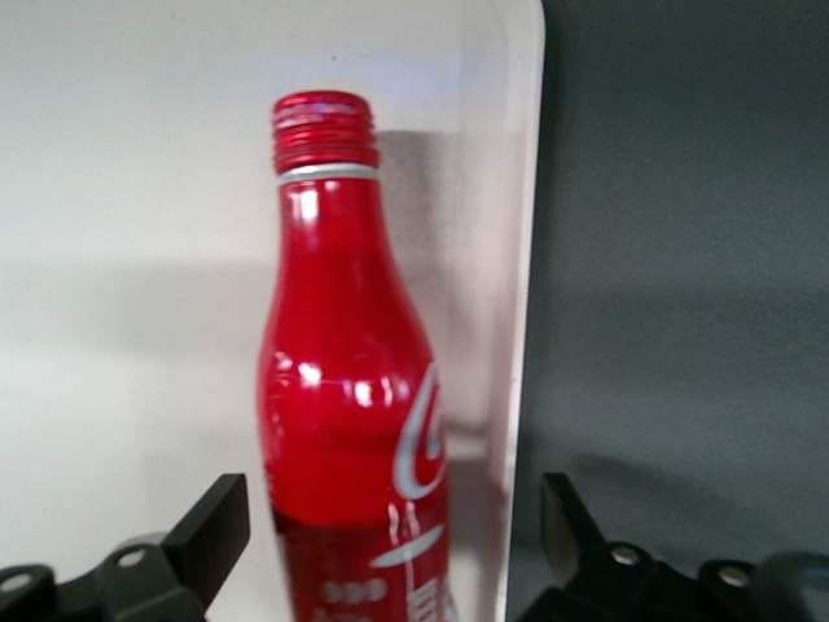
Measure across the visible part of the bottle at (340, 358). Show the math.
True span ≈ 4.6 cm
Edges: (260, 363), (432, 353)
Span in pixels = sqrt((432 - 260)^2 + (363 - 353)^2) = 172 px
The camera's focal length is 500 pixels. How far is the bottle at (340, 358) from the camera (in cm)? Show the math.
Depth = focal length * true span / span in pixels = 500 * 4.6 / 172 = 13.4 cm
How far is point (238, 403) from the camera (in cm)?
18.8
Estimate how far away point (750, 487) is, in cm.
16.6
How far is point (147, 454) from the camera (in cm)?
19.7
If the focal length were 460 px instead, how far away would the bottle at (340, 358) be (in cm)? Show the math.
Depth = focal length * true span / span in pixels = 460 * 4.6 / 172 = 12.3 cm
